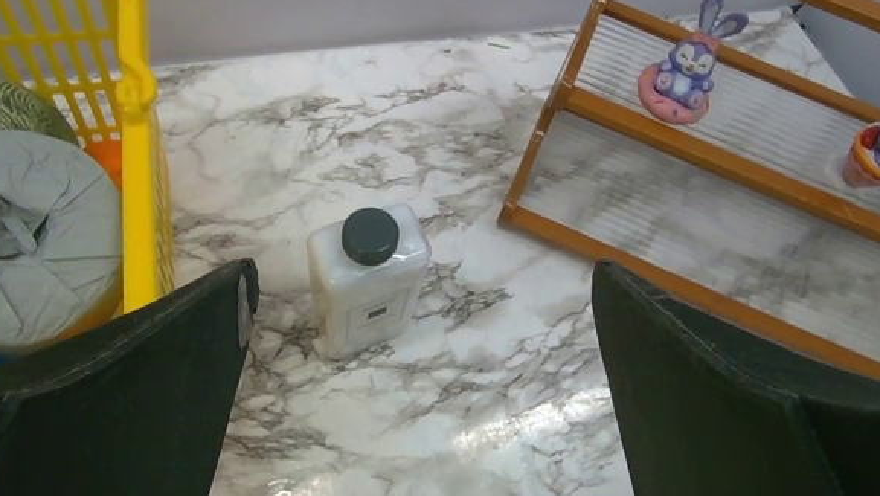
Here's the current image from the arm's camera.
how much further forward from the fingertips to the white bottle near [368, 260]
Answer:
Still 13 cm.
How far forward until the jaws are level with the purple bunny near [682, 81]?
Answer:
It's 30 cm.
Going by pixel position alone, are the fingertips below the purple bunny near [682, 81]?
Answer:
Yes.
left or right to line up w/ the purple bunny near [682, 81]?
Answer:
Going by the photo, right.
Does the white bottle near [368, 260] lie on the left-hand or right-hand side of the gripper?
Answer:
Left.
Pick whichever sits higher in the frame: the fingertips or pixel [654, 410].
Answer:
The fingertips are higher in the frame.
